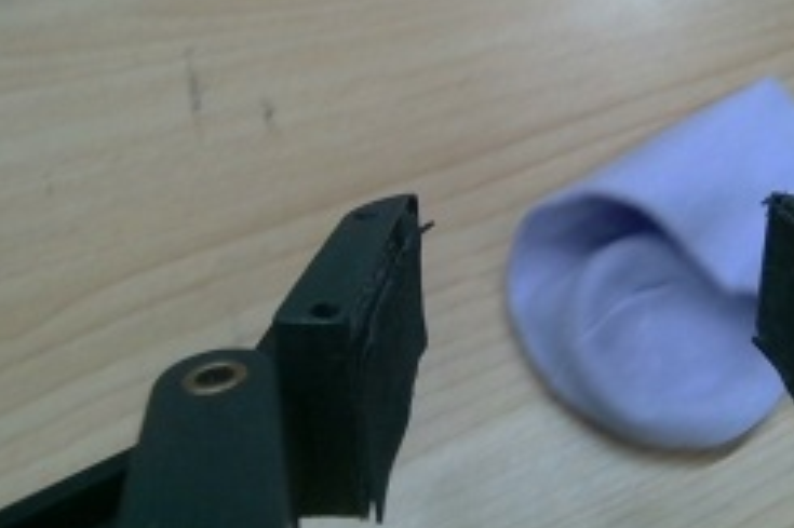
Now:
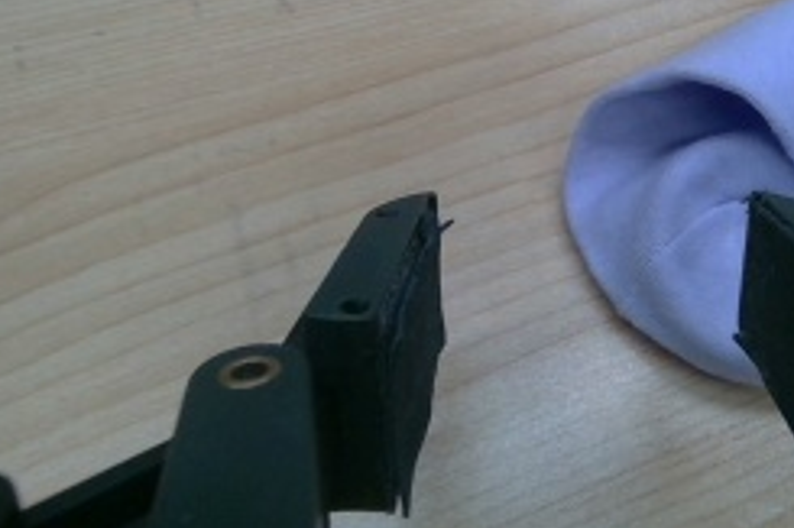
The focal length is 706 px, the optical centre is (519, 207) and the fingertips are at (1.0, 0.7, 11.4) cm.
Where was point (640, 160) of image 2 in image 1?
[568, 258]
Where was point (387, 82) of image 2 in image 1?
[359, 195]
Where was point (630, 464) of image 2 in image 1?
[561, 514]
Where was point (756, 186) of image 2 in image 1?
[664, 277]
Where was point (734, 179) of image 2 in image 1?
[644, 273]
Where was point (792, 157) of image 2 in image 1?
[686, 256]
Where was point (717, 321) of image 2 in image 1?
[632, 393]
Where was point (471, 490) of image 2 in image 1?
out of view
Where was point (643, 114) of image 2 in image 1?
[569, 219]
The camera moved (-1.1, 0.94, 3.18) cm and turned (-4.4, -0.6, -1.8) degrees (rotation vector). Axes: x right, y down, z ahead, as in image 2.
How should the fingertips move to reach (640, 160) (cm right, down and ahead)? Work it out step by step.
Same point in image 1: (568, 258)
Lens distortion: small
Without the rotation = (568, 258) rotated by (4.4, 0.6, 1.8) degrees = (575, 205)
Shift in x = 575 - 640 = -65 px
Pixels from centre = 575 - 519 = 56 px
Depth = (focal length × move right - pixels from centre × move ahead) / shift = (706 × (-1.1) - 56 × 3.18) / (-65) = (-776.6 - 178.08) / (-65) = -954.68 / (-65) = 14.7 cm
Right of the camera = (x - centre x) × depth / focal length = (640 - 519) × 14.7 / 706 = 2.5 cm
Down from the camera = (y - centre y) × depth / focal length = (160 - 207) × 14.7 / 706 = -1.0 cm
Offset = (right, down, depth) - fingertips = (2.5, -1.0, 14.7) - (1.0, 0.7, 11.4) = (1.5, -1.7, 3.3) cm
Is that point where the fingertips would close? no
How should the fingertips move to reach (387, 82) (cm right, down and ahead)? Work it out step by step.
Same point in image 1: (359, 195)
Lens distortion: small
Without the rotation = (359, 195) rotated by (4.4, 0.6, 1.8) degrees = (367, 136)
Shift in y = 136 - 82 = 54 px
Pixels from centre = 136 - 207 = -71 px
Depth = (focal length × move down - pixels from centre × move ahead) / shift = (706 × 0.94 - (-71) × 3.18) / 54 = (663.64 - (-225.78)) / 54 = 889.42 / 54 = 16.5 cm
Right of the camera = (x - centre x) × depth / focal length = (387 - 519) × 16.5 / 706 = -3.1 cm
Down from the camera = (y - centre y) × depth / focal length = (82 - 207) × 16.5 / 706 = -2.9 cm
Offset = (right, down, depth) - fingertips = (-3.1, -2.9, 16.5) - (1.0, 0.7, 11.4) = (-4.1, -3.6, 5.1) cm
Is that point where the fingertips would close? no
